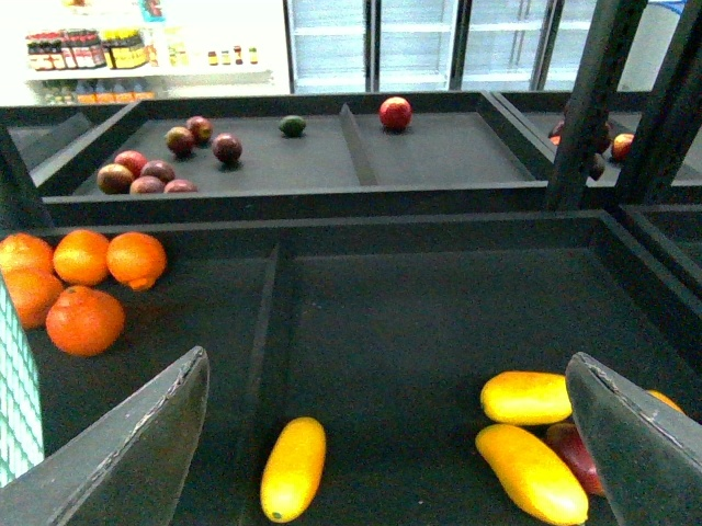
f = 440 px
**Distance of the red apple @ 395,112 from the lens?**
135.1 centimeters.

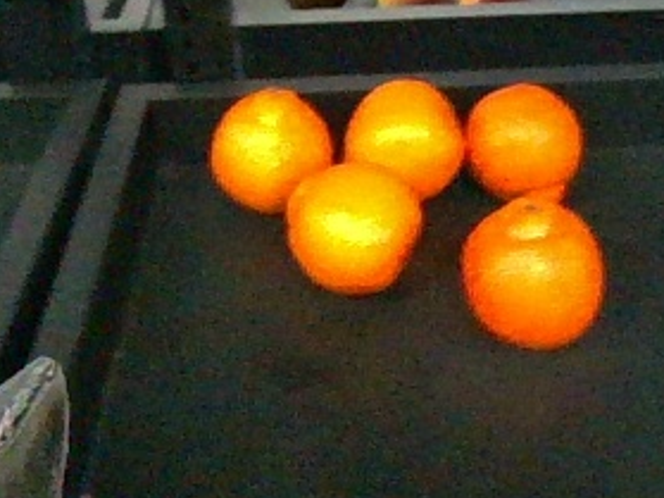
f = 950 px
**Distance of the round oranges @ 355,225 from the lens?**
64.0 centimeters.

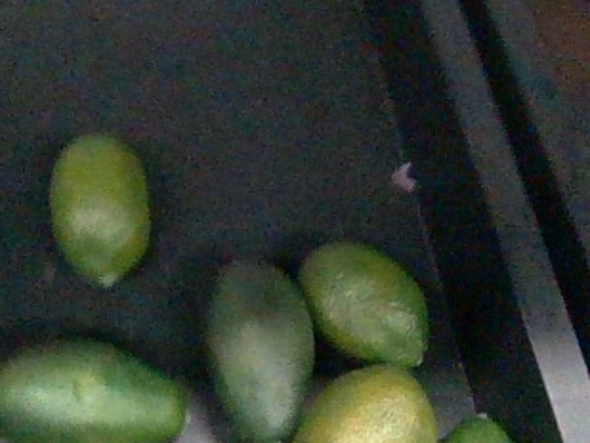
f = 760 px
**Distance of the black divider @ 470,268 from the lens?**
42.4 centimeters.

